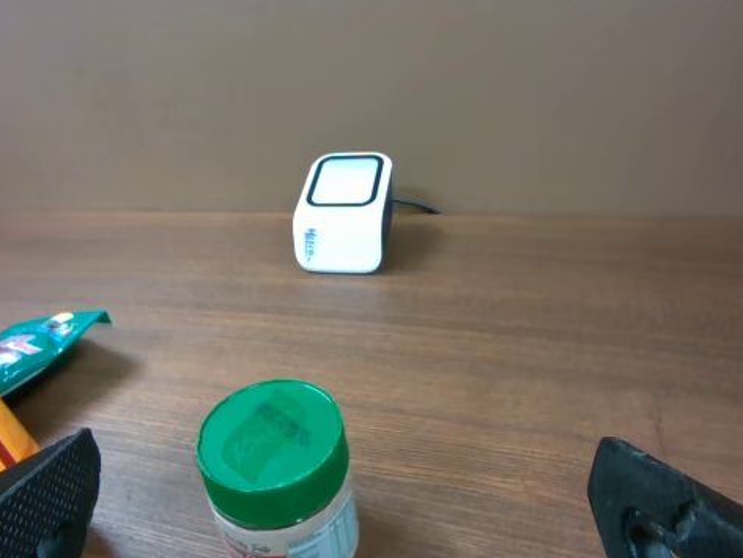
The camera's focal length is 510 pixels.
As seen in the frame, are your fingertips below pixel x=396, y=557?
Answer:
nope
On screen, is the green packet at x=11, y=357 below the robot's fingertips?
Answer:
nope
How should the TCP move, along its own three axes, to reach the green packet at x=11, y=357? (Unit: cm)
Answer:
left by 24.4 cm; down by 13.7 cm; forward by 23.7 cm
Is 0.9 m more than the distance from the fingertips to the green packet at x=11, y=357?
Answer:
yep
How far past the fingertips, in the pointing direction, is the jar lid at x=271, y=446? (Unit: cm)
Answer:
about 9.4 cm
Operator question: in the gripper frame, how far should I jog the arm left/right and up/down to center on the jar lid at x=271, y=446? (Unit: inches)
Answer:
left by 1.2 in; down by 3.3 in
